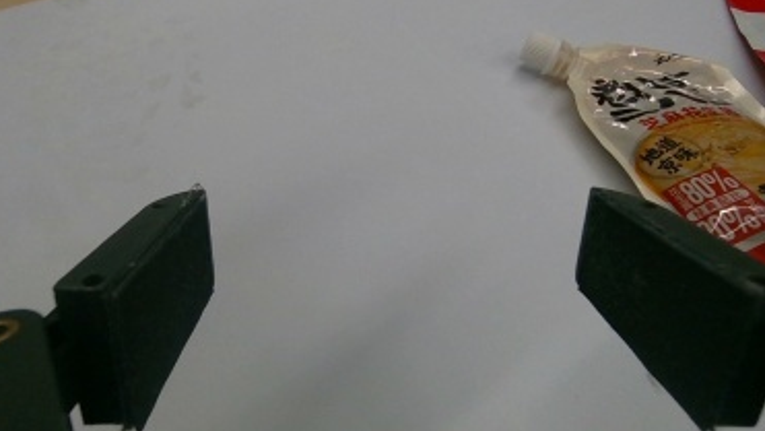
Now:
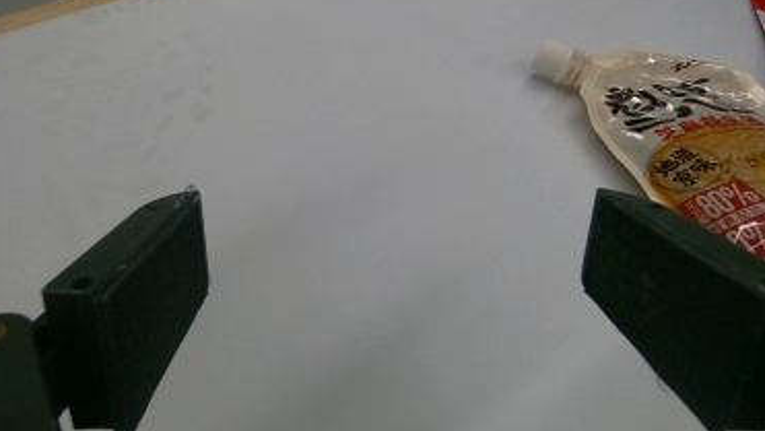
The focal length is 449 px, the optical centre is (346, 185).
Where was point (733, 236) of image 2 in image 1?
[714, 220]
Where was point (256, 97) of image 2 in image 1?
[246, 85]
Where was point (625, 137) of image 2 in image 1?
[611, 127]
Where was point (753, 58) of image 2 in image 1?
[729, 53]
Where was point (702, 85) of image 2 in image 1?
[681, 79]
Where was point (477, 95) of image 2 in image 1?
[467, 86]
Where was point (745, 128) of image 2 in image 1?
[724, 119]
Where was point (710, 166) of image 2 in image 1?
[692, 154]
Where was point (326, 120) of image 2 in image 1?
[318, 109]
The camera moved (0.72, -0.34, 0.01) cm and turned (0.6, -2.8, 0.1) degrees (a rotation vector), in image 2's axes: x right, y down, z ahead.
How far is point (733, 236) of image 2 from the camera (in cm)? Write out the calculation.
Match in image 1: (714, 220)
Lens distortion: small
With the camera's turn undone = (714, 220) rotated by (-0.6, 2.8, -0.1) degrees = (753, 226)
Disparity in x = 753 - 733 = 20 px
Pixels from centre = 753 - 346 = 407 px
Depth = (focal length * move right - pixels from centre * move ahead) / disparity = (449 * 0.72 - 407 * 0.01) / 20 = (323.28 - 4.07) / 20 = 319.21 / 20 = 16.0 cm
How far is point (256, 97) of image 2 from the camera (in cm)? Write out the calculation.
Match in image 1: (246, 85)
Lens distortion: small
With the camera's turn undone = (246, 85) rotated by (-0.6, 2.8, -0.1) degrees = (269, 91)
Disparity in x = 269 - 256 = 13 px
Pixels from centre = 269 - 346 = -77 px
Depth = (focal length * move right - pixels from centre * move ahead) / disparity = (449 * 0.72 - (-77) * 0.01) / 13 = (323.28 - (-0.77)) / 13 = 324.05 / 13 = 24.9 cm
